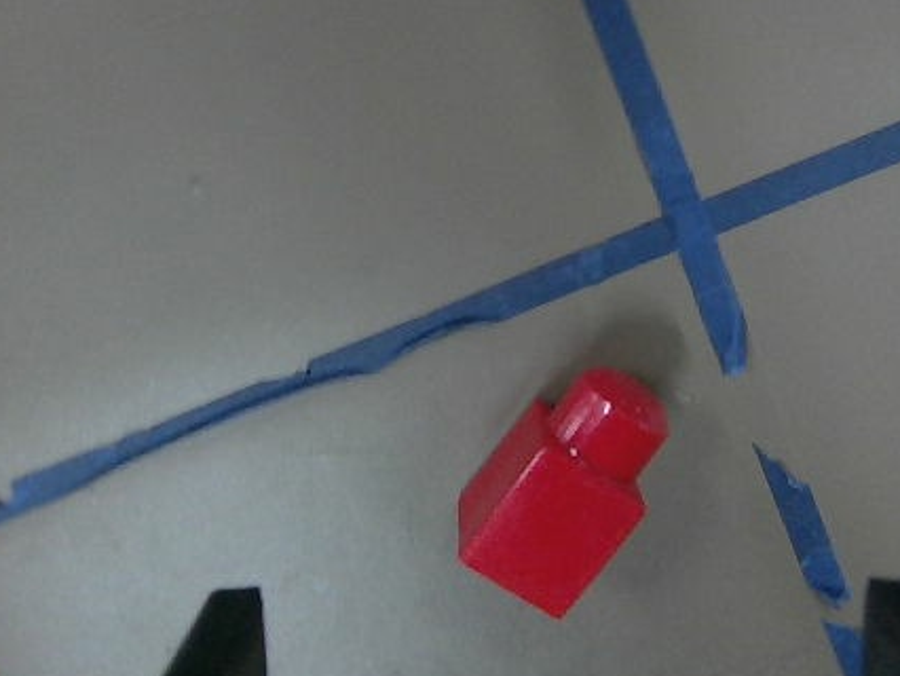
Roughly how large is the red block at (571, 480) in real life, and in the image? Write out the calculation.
Physical size ≈ 6.0 cm
Endpoints: (493, 580), (644, 387)
Apparent size = sqrt((644 - 493)^2 + (580 - 387)^2) = 245 px
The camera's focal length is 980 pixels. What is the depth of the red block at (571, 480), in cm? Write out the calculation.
Depth = focal length * physical size / apparent size = 980 * 6.0 / 245 = 24.0 cm
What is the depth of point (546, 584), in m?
0.24
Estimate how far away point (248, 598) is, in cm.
14.0
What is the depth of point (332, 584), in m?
0.27
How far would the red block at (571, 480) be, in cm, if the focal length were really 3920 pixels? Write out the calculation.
Depth = focal length * physical size / apparent size = 3920 * 6.0 / 245 = 96.0 cm
